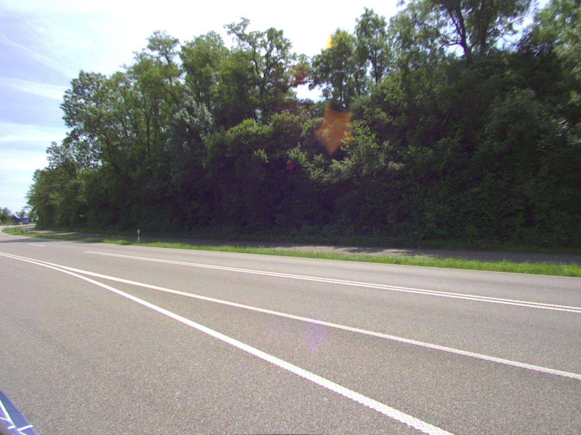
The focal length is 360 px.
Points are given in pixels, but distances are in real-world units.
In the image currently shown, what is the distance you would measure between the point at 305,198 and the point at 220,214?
10812 millimetres

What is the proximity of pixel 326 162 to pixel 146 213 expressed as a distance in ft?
77.3

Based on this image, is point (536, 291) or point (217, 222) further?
point (217, 222)

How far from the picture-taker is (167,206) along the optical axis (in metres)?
37.0

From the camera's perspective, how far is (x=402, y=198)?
20839 mm

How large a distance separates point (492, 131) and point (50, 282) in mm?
18949

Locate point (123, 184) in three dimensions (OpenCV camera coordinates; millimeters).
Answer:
(-20415, -3934, 43886)

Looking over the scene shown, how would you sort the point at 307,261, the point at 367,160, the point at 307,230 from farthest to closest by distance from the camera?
the point at 307,230, the point at 367,160, the point at 307,261

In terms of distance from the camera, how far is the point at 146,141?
152 ft

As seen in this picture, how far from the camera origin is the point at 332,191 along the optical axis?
25.8 m

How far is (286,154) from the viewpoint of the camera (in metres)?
25.6

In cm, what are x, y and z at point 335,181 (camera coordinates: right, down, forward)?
(288, -222, 2320)

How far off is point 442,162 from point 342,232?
6940 mm

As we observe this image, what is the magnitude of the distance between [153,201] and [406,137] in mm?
28320

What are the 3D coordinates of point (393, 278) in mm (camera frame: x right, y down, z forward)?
(2511, 1458, 8953)

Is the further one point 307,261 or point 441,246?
point 441,246

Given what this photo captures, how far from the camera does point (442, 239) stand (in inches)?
732

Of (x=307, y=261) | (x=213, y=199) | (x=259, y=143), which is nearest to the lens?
(x=307, y=261)

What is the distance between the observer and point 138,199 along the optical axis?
4263cm

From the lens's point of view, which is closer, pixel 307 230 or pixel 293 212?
pixel 307 230

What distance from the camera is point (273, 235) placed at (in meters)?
26.0

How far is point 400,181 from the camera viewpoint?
20593mm

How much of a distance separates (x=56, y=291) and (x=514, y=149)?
18656 millimetres
